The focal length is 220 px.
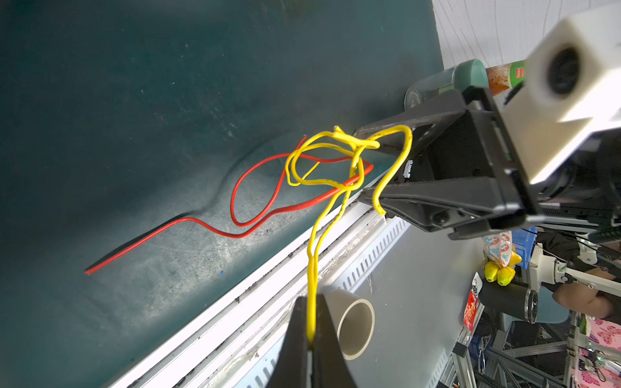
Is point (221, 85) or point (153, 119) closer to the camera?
point (153, 119)

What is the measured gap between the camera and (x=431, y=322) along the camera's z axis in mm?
497

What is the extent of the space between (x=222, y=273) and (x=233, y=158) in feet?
0.377

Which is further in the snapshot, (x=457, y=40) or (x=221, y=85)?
(x=457, y=40)

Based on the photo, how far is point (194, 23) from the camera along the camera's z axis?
0.701 ft

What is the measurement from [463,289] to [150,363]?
710 millimetres

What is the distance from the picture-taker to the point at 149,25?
0.193 meters

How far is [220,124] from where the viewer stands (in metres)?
0.228

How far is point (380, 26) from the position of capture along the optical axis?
0.380 m

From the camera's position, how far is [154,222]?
0.644ft

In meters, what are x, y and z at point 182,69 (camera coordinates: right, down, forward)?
(-0.118, -0.105, 0.208)

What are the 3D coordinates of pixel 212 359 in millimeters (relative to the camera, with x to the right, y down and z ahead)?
(-97, 169, 226)

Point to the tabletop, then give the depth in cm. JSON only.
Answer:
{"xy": [101, 134], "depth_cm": 17.6}

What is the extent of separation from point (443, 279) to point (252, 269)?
1.632 feet

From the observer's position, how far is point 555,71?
104mm

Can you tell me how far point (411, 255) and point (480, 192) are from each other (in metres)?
0.356

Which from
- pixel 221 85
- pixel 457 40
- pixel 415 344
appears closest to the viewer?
pixel 221 85

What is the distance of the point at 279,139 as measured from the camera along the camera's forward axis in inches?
10.56
